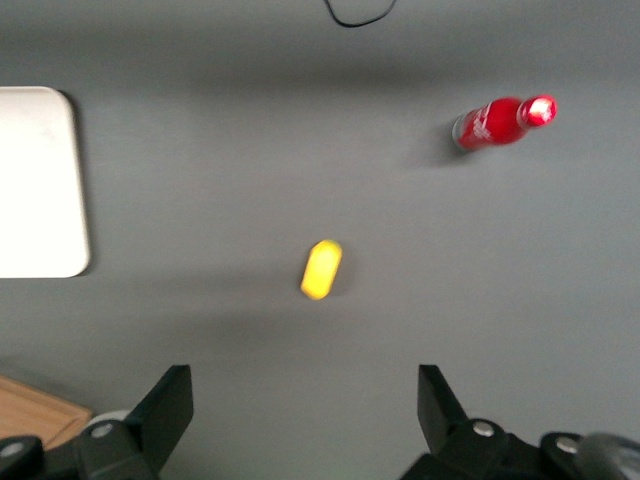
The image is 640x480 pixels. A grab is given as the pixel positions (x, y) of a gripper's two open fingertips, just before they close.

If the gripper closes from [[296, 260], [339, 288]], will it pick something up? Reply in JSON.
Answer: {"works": true}

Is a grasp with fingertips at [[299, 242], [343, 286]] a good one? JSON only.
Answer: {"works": true}

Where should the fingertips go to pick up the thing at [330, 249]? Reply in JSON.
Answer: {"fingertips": [[300, 261], [340, 273]]}

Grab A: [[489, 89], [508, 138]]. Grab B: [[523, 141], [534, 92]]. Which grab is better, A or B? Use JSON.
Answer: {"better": "B", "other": "slips"}

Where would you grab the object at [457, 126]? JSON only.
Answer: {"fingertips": [[507, 95], [524, 144]]}

